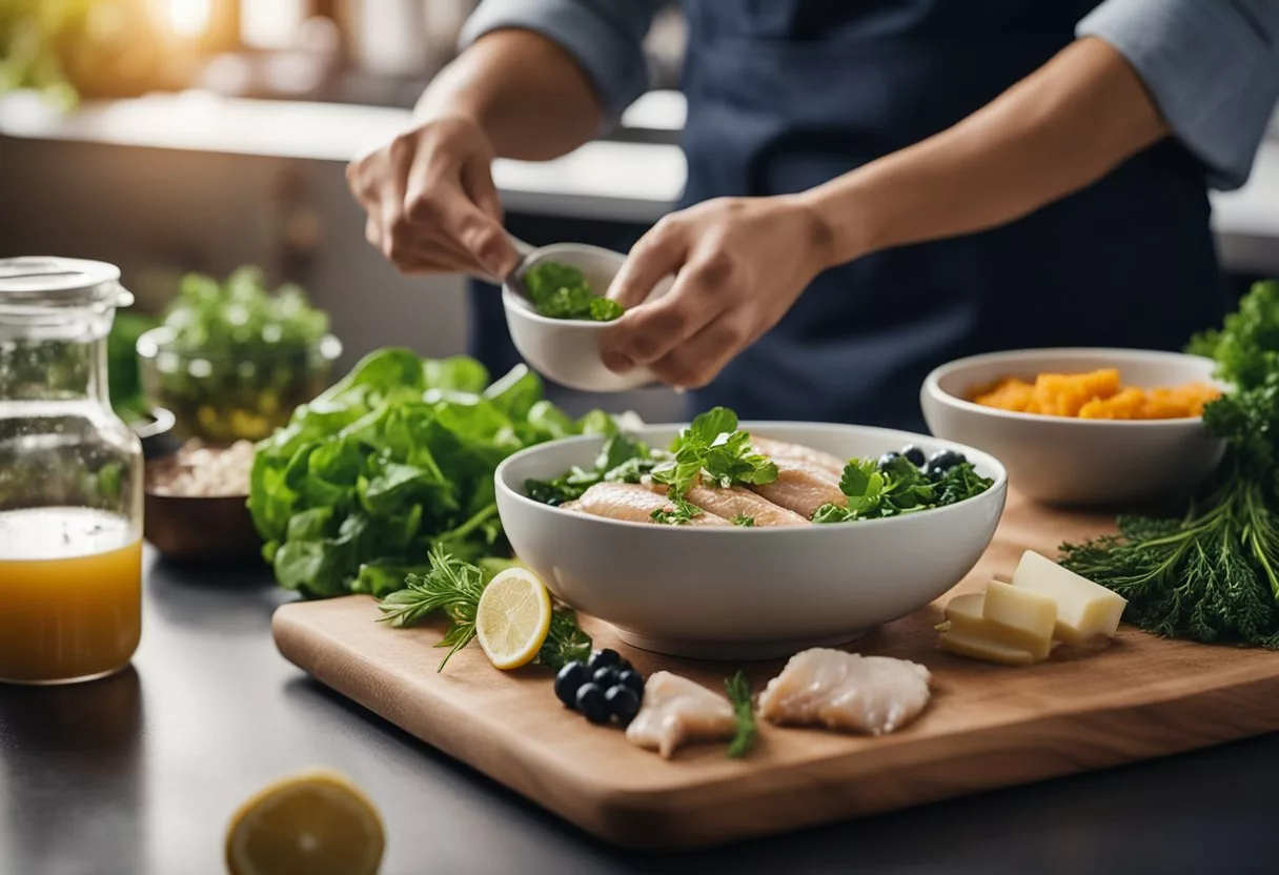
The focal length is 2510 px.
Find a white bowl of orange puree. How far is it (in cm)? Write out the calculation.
Position in the image: (1081, 420)
Endpoints: (919, 402), (1224, 445)
Size in pixels = √((1224 − 919)² + (445 − 402)²) = 308 px
Actual size ≈ 18.0 cm
Distance from the camera = focal length × actual size ÷ size in pixels = 2510 × 18.0 ÷ 308 = 146.7 cm
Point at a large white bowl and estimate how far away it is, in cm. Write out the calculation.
Position in the image: (746, 561)
Endpoints: (520, 556), (983, 549)
Size in pixels = √((983 − 520)² + (556 − 549)²) = 463 px
Actual size ≈ 21.9 cm
Distance from the camera = focal length × actual size ÷ size in pixels = 2510 × 21.9 ÷ 463 = 118.7 cm
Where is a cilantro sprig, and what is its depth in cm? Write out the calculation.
Position in the image: (898, 489)
Endpoints: (817, 508), (992, 480)
Size in pixels = √((992 − 817)² + (508 − 480)²) = 177 px
Actual size ≈ 8.7 cm
Distance from the camera = focal length × actual size ÷ size in pixels = 2510 × 8.7 ÷ 177 = 123.4 cm
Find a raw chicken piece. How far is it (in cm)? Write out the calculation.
Position in the image: (846, 692)
Endpoints: (759, 693), (928, 691)
Size in pixels = √((928 − 759)² + (693 − 691)²) = 169 px
Actual size ≈ 7.5 cm
Distance from the camera = focal length × actual size ÷ size in pixels = 2510 × 7.5 ÷ 169 = 111.4 cm
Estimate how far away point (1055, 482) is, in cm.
146.0
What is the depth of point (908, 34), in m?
1.68
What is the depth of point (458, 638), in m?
1.24
